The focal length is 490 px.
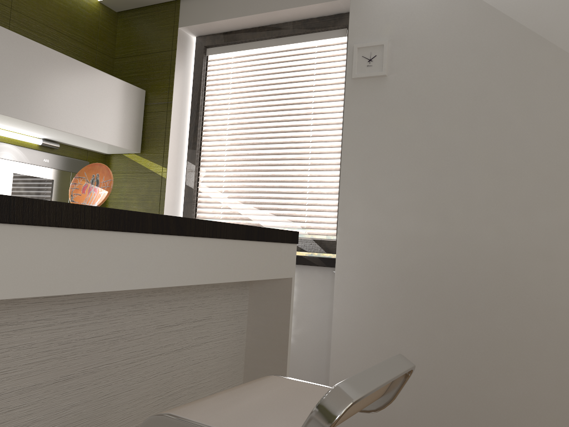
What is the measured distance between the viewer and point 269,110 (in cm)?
316

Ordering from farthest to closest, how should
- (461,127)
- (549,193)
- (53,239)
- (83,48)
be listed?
(83,48) → (461,127) → (549,193) → (53,239)

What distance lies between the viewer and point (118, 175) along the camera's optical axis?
343 cm

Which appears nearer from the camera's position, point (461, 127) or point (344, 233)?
point (461, 127)

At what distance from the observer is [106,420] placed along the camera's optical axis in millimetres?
1437

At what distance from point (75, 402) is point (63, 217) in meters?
0.59

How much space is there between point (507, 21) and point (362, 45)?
69 cm

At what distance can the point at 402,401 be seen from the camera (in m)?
2.35

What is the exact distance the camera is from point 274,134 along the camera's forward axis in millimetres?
12619

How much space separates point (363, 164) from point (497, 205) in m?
0.67

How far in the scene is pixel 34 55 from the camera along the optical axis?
2606 mm

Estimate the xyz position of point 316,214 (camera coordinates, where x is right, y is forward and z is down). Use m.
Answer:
(0.19, 2.97, 0.01)

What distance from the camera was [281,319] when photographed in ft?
6.81

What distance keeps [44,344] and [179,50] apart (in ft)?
8.31

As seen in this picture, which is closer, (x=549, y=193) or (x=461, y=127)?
(x=549, y=193)

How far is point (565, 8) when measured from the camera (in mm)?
2191

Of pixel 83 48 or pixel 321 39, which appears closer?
pixel 321 39

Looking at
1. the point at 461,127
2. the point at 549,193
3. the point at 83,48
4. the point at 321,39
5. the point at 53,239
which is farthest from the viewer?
the point at 83,48

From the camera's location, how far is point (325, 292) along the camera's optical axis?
106 inches

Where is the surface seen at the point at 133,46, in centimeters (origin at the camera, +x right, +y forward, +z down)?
(-106, 347, -117)

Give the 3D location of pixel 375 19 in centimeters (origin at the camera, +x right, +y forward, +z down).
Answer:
(48, 258, -102)

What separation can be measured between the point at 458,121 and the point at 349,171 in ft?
1.91

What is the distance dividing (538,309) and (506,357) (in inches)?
10.0
